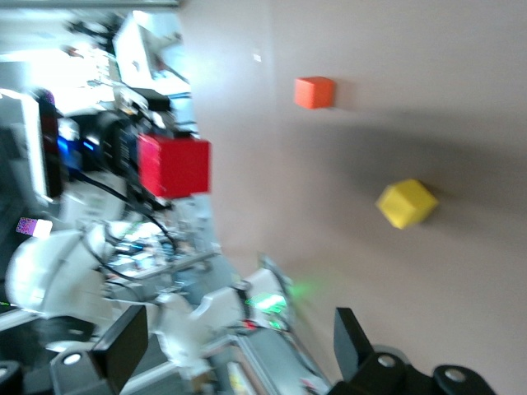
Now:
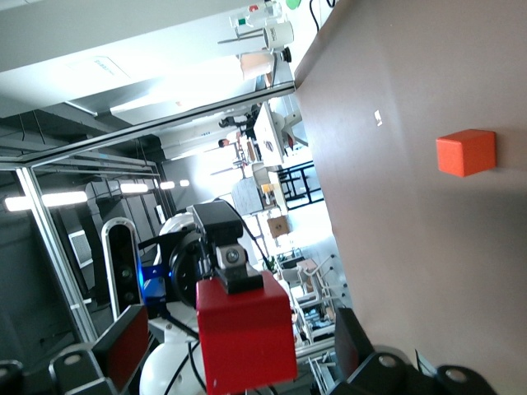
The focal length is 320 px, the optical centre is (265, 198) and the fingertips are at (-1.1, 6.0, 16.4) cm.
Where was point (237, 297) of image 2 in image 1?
[180, 140]
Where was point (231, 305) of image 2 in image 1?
[178, 143]
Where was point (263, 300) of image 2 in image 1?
[194, 143]
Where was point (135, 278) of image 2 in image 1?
[56, 145]
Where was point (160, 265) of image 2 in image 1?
[77, 141]
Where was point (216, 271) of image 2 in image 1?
[154, 130]
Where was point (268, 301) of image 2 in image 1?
[197, 144]
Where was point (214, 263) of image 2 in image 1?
[153, 126]
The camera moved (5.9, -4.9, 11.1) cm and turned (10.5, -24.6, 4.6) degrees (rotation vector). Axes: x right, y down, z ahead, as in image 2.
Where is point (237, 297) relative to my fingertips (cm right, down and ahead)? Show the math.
Same point in image 1: (180, 140)
Lens distortion: small
Corrected for the turn = (180, 140) rotated by (-10.5, 24.6, -4.6) degrees = (318, 202)
Disparity in y = 202 − 297 = -95 px
Pixels from centre = 202 − 198 = 4 px
Depth = (focal length × move down − pixels from centre × move ahead) ÷ disparity = (320 × (-4.9) − 4 × 11.1) ÷ (-95) = (-1568 − 44.4) ÷ (-95) = -1612.4 ÷ (-95) = 17.0 cm
Right of the camera = (x − centre x) × depth ÷ focal length = (237 − 265) × 17.0 ÷ 320 = -1.5 cm
Down from the camera = (y − centre y) × depth ÷ focal length = (297 − 198) × 17.0 ÷ 320 = 5.3 cm
Offset = (right, down, depth) − fingertips = (-1.5, 5.3, 17.0) − (-1.1, 6.0, 16.4) = (-0.4, -0.7, 0.6) cm
Would the fingertips close on that exact spot? maybe
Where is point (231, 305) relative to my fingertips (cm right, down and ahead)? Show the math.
Same point in image 1: (178, 143)
Lens distortion: small
Corrected for the turn = (178, 143) rotated by (-10.5, 24.6, -4.6) degrees = (317, 205)
Disparity in y = 205 − 305 = -100 px
Pixels from centre = 205 − 198 = 7 px
Depth = (focal length × move down − pixels from centre × move ahead) ÷ disparity = (320 × (-4.9) − 7 × 11.1) ÷ (-100) = (-1568 − 77.7) ÷ (-100) = -1645.7 ÷ (-100) = 16.5 cm
Right of the camera = (x − centre x) × depth ÷ focal length = (231 − 265) × 16.5 ÷ 320 = -1.8 cm
Down from the camera = (y − centre y) × depth ÷ focal length = (305 − 198) × 16.5 ÷ 320 = 5.5 cm
Offset = (right, down, depth) − fingertips = (-1.8, 5.5, 16.5) − (-1.1, 6.0, 16.4) = (-0.7, -0.5, 0.1) cm
Would the fingertips close on that exact spot? yes
